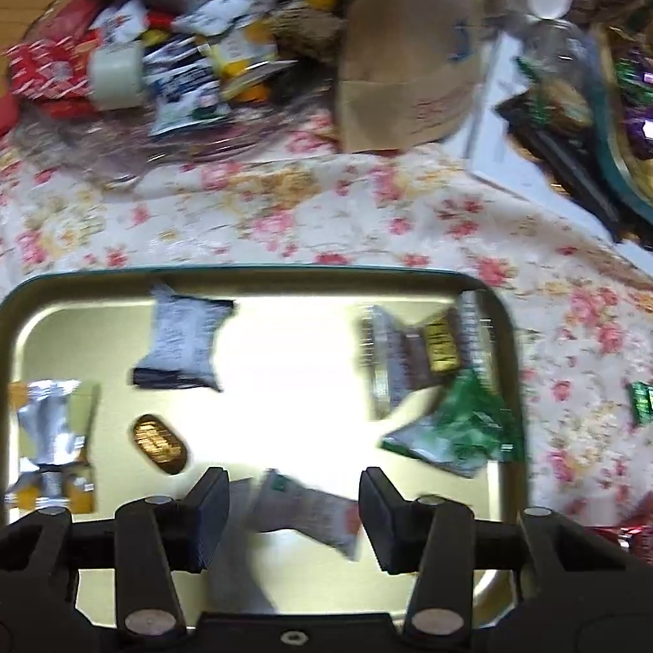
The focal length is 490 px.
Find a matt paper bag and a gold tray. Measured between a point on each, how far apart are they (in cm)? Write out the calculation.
Matt paper bag: at (409, 70), depth ≈ 25.3 cm
Gold tray: at (292, 406), depth ≈ 27.5 cm
Difference in the image plane ≈ 21.5 cm
Depth difference = 27.5 - 25.3 = 2.2 cm
Total distance = √(difference in the image plane² + depth difference²) = √(21.5² + 2.2²) = 21.6 cm
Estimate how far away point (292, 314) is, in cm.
28.4
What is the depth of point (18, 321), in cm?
25.9
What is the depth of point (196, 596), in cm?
24.9
